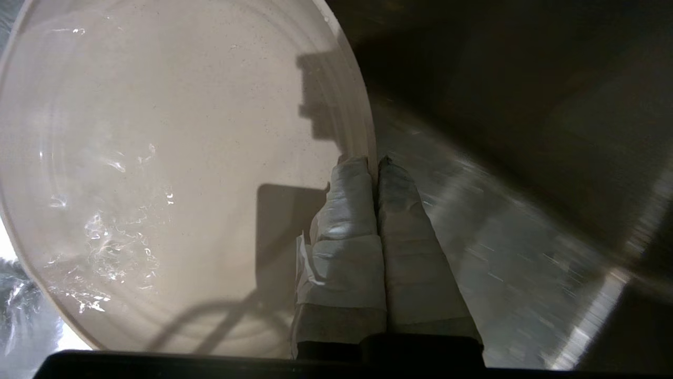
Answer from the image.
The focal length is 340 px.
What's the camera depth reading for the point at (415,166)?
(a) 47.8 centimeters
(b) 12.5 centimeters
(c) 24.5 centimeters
(c)
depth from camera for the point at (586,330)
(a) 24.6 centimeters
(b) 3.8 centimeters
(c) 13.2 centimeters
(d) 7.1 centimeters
(a)
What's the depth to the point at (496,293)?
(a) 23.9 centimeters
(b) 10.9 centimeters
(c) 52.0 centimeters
(a)
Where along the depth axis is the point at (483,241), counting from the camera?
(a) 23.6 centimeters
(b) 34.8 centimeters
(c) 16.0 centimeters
(a)
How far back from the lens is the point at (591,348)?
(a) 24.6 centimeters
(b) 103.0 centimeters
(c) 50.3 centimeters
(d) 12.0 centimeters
(a)
